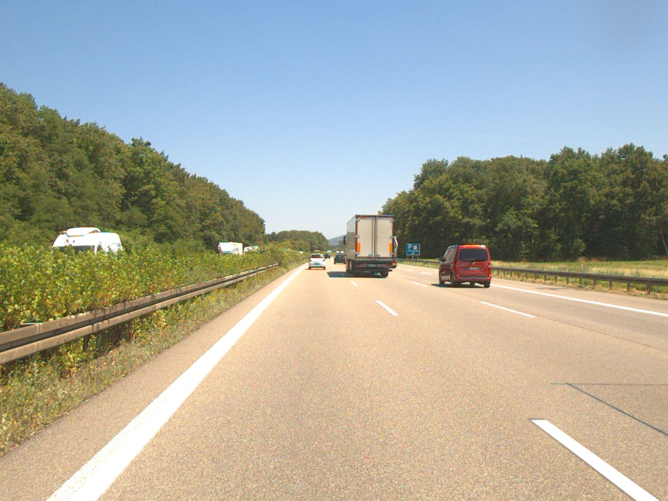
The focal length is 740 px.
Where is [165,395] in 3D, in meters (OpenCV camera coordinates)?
(-1.80, 1.47, 7.87)

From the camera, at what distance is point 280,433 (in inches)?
246

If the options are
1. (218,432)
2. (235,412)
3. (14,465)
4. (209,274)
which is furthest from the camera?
(209,274)

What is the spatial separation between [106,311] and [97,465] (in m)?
5.35

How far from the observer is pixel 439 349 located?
474 inches

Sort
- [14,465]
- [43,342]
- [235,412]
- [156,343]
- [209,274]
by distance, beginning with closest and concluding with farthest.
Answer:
[14,465]
[235,412]
[43,342]
[156,343]
[209,274]

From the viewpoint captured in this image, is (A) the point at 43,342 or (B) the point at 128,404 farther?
(A) the point at 43,342

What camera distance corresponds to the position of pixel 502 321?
17.2 meters

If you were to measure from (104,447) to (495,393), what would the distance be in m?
4.31

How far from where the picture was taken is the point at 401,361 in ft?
34.8

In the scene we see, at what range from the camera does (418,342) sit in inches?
504

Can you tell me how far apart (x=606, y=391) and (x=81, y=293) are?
645cm

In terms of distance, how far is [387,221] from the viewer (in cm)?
4828

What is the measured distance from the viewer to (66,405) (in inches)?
281

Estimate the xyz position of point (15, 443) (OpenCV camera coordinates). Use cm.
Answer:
(-247, 143, 572)

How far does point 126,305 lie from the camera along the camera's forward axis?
11.5m

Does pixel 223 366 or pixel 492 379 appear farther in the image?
pixel 223 366

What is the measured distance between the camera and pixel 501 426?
6.65 m

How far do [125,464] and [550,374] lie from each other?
6.01 meters

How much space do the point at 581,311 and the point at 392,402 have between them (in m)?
13.9

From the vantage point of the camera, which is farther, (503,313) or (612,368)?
(503,313)

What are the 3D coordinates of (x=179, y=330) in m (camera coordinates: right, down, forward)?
(-2.94, 1.45, 14.04)

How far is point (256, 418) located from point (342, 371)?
9.26 feet
